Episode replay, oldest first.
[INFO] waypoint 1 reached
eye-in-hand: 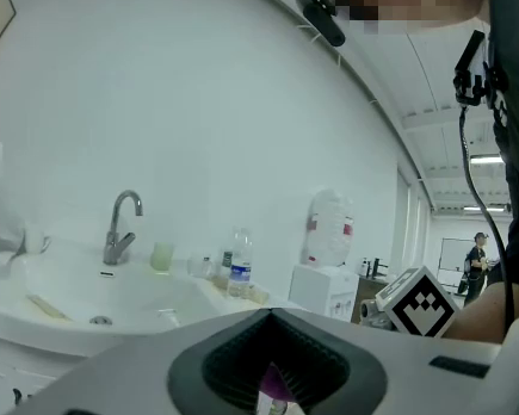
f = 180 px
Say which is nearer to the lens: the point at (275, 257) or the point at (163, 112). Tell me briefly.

The point at (163, 112) sits closer.

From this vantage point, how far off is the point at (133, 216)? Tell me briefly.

Looks like 25.4 inches.

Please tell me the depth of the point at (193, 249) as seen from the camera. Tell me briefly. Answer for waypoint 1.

I'd say 30.4 inches.

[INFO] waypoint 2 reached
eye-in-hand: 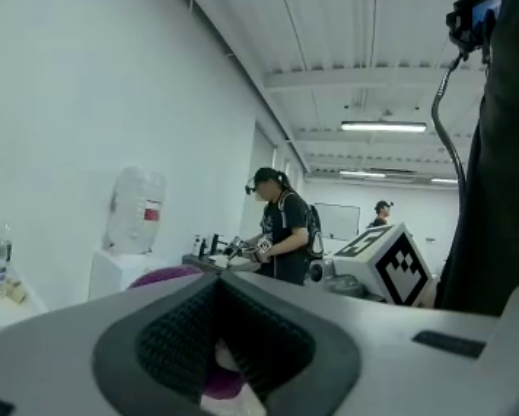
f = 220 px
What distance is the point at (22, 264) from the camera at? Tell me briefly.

About 25.8 inches.

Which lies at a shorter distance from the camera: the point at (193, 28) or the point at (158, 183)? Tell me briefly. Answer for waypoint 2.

The point at (158, 183) is nearer the lens.

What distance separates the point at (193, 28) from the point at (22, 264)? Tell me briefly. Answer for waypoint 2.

About 82.5 inches.

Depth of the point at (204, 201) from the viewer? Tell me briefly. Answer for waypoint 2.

Looks like 77.8 inches.

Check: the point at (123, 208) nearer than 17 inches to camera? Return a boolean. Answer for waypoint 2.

False

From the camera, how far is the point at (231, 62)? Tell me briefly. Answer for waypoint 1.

The depth is 35.9 inches.

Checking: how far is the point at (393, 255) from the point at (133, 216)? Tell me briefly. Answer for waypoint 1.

Straight line: 135.4 inches.

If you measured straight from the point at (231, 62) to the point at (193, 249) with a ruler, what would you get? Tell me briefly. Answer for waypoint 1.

Somewhere around 41.7 inches.

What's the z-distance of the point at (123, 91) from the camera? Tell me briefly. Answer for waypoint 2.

39.8 inches or so.

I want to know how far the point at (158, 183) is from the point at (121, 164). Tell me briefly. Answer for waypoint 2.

Looks like 10.7 inches.

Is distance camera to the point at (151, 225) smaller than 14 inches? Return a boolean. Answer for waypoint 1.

False

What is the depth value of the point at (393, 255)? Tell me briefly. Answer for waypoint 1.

99.7 inches or so.

